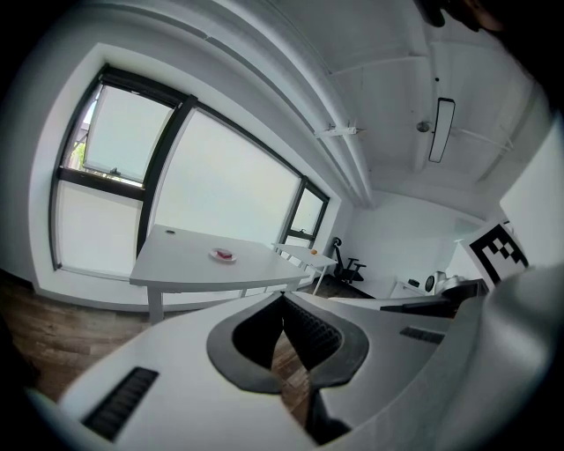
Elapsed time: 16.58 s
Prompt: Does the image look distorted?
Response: Yes, it has a strong fisheye curve with dark corners.

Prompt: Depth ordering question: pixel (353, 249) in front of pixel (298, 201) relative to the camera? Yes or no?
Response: No.

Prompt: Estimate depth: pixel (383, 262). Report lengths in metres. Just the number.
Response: 2.47

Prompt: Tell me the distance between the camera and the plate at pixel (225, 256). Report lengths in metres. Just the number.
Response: 0.63

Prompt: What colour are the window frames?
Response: The window frames are black.

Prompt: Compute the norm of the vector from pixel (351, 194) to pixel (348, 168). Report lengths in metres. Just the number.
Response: 1.01

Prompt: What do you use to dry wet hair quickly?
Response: A hair dryer

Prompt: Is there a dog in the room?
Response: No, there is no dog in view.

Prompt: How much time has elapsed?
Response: 16.58 seconds have elapsed.

